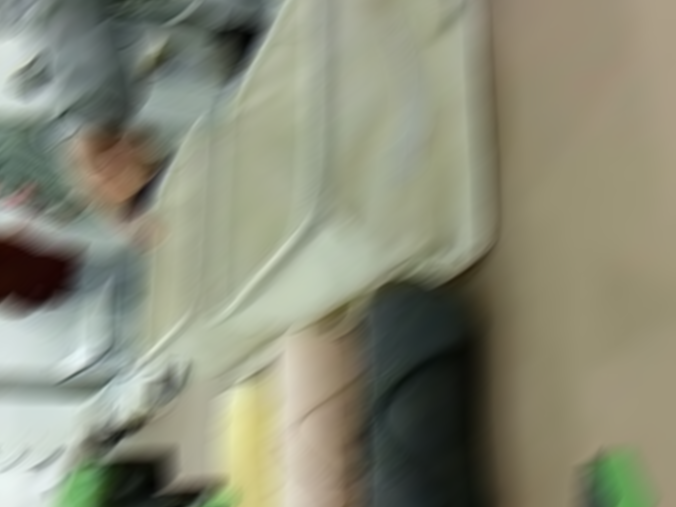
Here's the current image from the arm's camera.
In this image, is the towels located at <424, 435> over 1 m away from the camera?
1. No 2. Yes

1.

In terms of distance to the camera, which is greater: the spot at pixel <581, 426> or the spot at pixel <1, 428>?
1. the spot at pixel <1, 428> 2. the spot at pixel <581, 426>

1.

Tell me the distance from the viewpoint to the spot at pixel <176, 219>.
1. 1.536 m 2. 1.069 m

2.

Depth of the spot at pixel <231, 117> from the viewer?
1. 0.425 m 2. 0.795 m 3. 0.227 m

2.

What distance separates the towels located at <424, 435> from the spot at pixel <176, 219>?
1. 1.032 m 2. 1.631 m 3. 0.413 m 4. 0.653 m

4.

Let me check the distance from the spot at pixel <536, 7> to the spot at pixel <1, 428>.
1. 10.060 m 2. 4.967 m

2.

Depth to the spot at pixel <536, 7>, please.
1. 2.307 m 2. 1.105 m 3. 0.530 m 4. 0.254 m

3.

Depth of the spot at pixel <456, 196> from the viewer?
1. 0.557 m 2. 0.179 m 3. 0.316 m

1.

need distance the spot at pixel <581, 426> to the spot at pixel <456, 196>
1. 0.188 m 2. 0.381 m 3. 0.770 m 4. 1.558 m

1.

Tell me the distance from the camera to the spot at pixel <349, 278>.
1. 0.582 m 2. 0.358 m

1.

